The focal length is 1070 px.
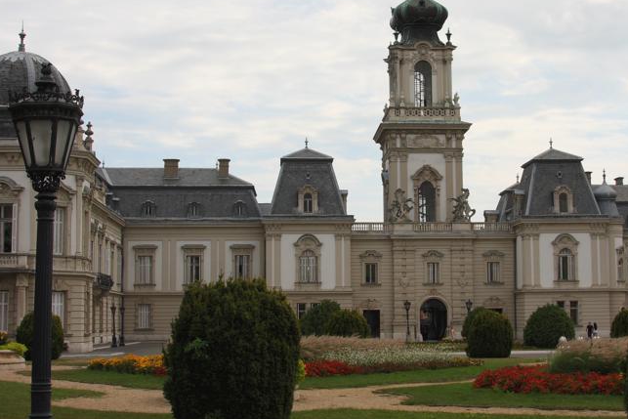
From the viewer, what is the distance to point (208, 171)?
235 ft

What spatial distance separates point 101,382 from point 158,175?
132 feet

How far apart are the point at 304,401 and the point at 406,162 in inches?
1750

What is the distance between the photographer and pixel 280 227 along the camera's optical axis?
218ft

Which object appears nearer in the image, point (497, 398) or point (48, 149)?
point (48, 149)

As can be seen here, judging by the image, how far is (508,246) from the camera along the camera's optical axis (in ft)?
224

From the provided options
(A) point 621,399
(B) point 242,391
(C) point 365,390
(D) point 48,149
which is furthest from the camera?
(C) point 365,390

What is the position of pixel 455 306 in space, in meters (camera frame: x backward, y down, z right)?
(-66.82, 6.03, 8.84)

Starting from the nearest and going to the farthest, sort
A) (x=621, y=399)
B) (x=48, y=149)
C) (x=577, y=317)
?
(x=48, y=149) < (x=621, y=399) < (x=577, y=317)

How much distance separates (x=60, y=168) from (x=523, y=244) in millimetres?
57626

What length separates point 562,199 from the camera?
221 feet

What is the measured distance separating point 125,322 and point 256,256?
29.9ft

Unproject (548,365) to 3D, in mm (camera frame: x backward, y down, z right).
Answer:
(-29368, 4286, 6431)

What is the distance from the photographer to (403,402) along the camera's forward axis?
24567 millimetres

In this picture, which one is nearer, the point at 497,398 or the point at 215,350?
the point at 215,350

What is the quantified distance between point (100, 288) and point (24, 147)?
4689 cm

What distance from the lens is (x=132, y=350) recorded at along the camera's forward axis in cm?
5463

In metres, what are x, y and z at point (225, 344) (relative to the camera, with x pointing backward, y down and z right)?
(-18.97, 2.36, -1.56)

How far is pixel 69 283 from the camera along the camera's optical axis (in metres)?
49.5

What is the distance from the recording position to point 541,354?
46674 mm

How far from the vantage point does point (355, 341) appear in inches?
1478

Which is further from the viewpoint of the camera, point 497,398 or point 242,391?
point 497,398

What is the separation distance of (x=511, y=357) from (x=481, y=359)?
3.78 m
